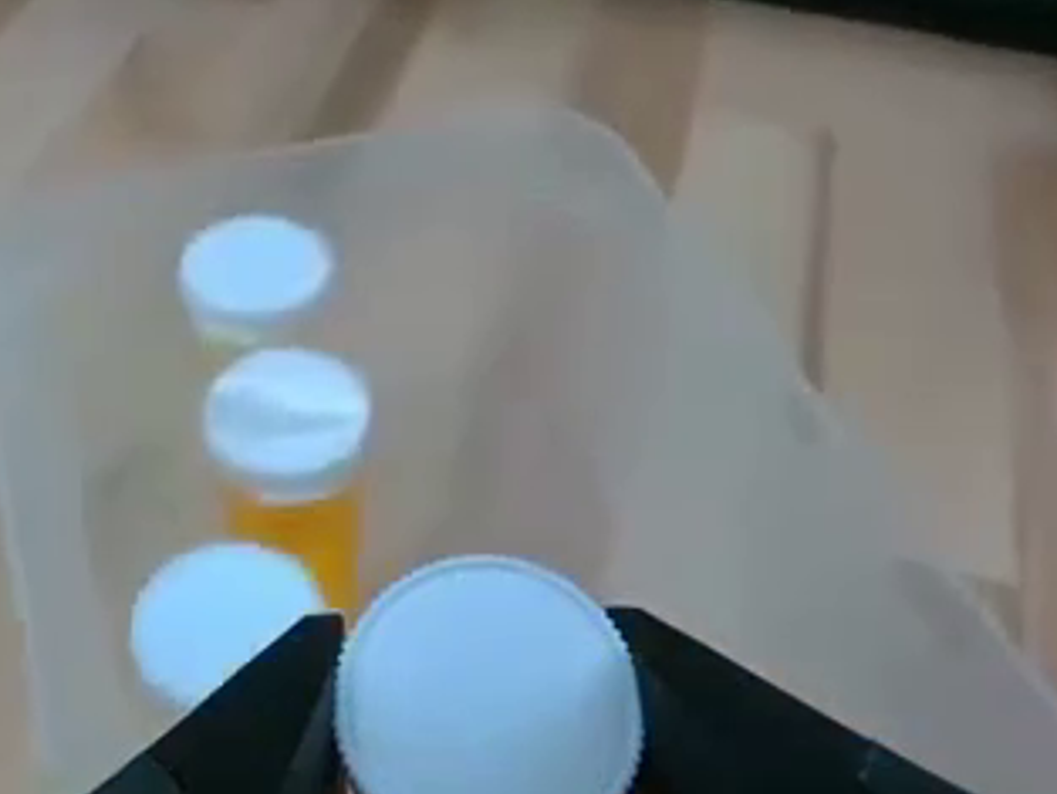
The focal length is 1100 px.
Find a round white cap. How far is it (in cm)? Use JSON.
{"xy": [258, 268], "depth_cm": 19.1}
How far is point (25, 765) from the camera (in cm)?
20.0
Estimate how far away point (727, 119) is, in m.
0.337
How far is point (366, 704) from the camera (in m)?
0.089
